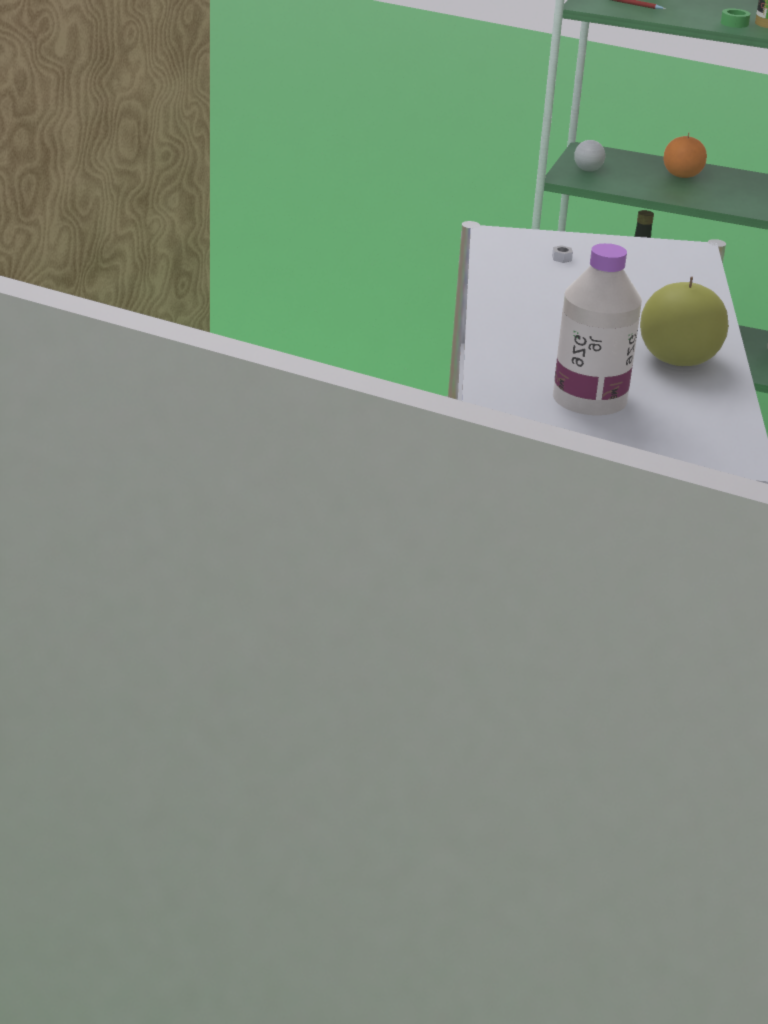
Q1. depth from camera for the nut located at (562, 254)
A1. 6 ft

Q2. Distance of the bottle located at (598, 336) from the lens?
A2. 5 ft

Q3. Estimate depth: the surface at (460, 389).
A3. 6 ft

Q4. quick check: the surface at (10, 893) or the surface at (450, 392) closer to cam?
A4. The surface at (10, 893)

